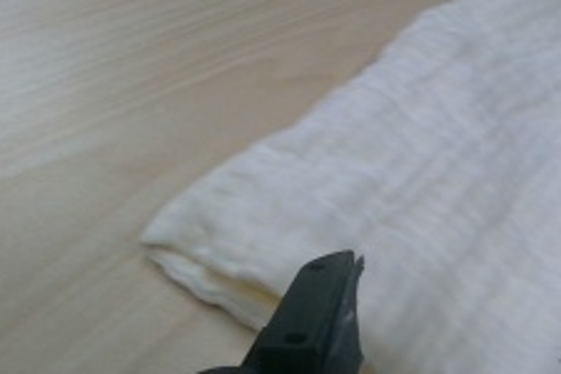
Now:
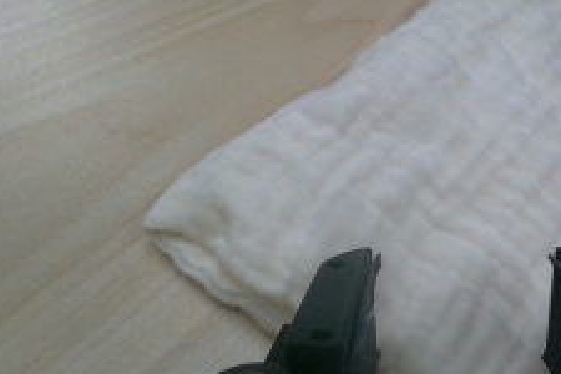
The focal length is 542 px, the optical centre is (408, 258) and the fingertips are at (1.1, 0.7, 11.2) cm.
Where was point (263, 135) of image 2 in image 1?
[237, 164]
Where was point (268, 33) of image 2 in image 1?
[242, 88]
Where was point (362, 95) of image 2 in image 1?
[317, 130]
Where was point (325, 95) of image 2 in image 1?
[287, 132]
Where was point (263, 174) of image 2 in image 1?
[238, 197]
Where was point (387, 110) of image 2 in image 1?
[338, 140]
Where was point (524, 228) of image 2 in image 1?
[451, 233]
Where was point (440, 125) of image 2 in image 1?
[383, 150]
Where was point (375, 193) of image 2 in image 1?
[332, 204]
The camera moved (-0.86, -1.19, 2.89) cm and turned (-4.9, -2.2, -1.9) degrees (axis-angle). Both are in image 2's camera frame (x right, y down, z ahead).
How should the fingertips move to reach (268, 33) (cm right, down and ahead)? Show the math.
Match in image 1: (242, 88)
Lens distortion: small
Corrected for the turn = (242, 88) rotated by (4.9, 2.2, 1.9) degrees = (266, 32)
Parallax in x = 266 - 268 = -2 px, too small to triangulate
Estimated depth: about 16.3 cm
Right of the camera = (x - centre x) * depth / focal length = (268 - 408) * 16.3 / 542 = -4.2 cm
Down from the camera = (y - centre y) * depth / focal length = (33 - 258) * 16.3 / 542 = -6.8 cm
From the fingertips = (right, down, depth) - fingertips = (-4.2, -6.8, 16.3) - (1.1, 0.7, 11.2) = (-5.3, -7.5, 5.1) cm
Between the fingers? no
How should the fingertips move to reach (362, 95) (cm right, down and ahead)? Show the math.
Match in image 1: (317, 130)
Lens distortion: small
Corrected for the turn = (317, 130) rotated by (4.9, 2.2, 1.9) degrees = (341, 78)
Parallax in x = 341 - 362 = -21 px
Pixels from centre = 341 - 408 = -67 px
Depth = (focal length * move right - pixels from centre * move ahead) / parallax = (542 * (-0.86) - (-67) * 2.89) / (-21) = (-466.12 - (-193.63)) / (-21) = -272.49 / (-21) = 13.0 cm
Right of the camera = (x - centre x) * depth / focal length = (362 - 408) * 13.0 / 542 = -1.1 cm
Down from the camera = (y - centre y) * depth / focal length = (95 - 258) * 13.0 / 542 = -3.9 cm
From the fingertips = (right, down, depth) - fingertips = (-1.1, -3.9, 13.0) - (1.1, 0.7, 11.2) = (-2.2, -4.6, 1.8) cm
Between the fingers? no
